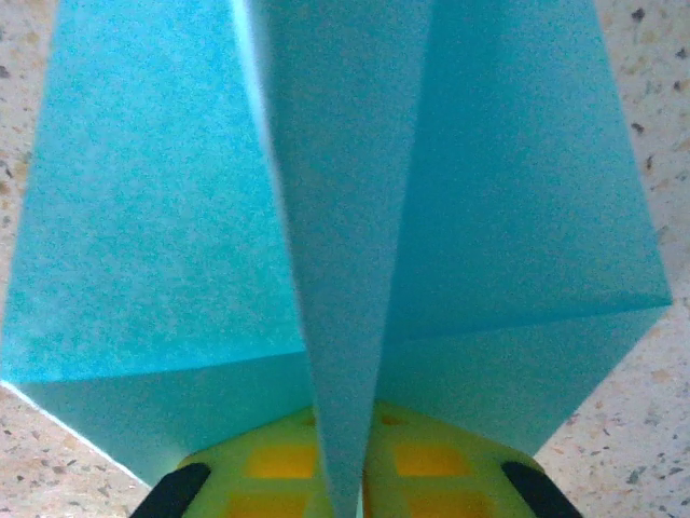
required end effector move to reach the teal-looking paper located at (x=451, y=164) = 2 cm to the right, 6 cm up and 0 cm forward
